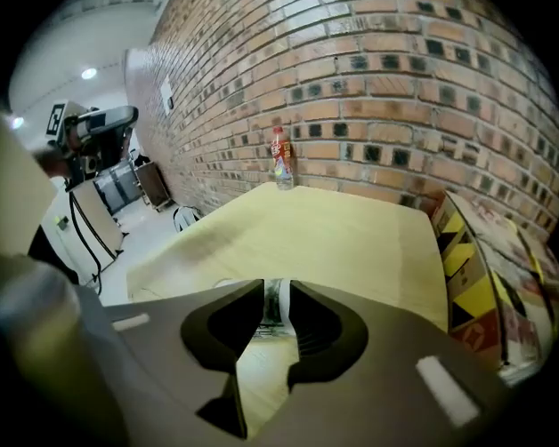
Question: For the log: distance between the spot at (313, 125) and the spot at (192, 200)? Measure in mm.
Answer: 1749

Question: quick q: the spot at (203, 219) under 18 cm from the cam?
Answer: Nope.

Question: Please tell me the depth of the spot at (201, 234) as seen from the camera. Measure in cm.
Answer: 33.0

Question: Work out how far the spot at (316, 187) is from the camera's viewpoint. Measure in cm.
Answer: 45.9

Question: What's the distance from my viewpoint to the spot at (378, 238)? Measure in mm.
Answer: 237

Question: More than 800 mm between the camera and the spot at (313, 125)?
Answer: Nope.

